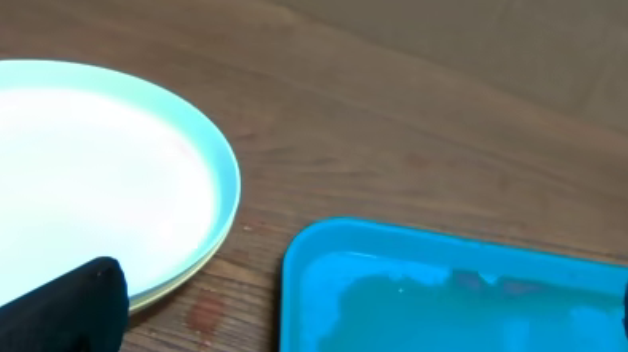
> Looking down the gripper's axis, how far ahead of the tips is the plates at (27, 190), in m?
0.151 m
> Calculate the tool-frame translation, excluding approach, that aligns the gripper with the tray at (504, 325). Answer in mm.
79 mm right; 196 mm down
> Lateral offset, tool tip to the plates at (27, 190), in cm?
18.5 cm left
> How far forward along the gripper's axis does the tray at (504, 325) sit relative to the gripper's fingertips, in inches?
6.3 in
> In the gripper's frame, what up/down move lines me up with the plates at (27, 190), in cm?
8.8 cm down
